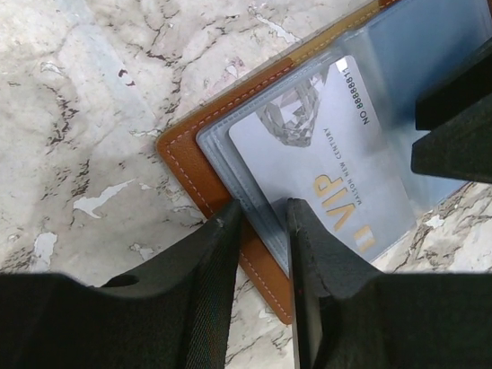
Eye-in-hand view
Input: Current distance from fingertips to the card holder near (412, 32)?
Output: 9.2 centimeters
